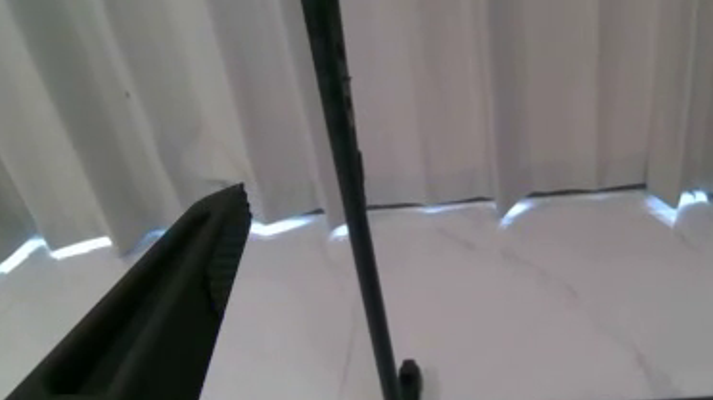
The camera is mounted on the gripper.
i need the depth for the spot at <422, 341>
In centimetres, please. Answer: About 115.4 cm
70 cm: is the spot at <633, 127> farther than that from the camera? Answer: Yes
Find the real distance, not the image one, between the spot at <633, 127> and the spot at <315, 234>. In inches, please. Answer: About 32.0 in
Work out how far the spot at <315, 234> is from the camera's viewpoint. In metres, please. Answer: About 1.538 m
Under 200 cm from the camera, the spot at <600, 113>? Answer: Yes
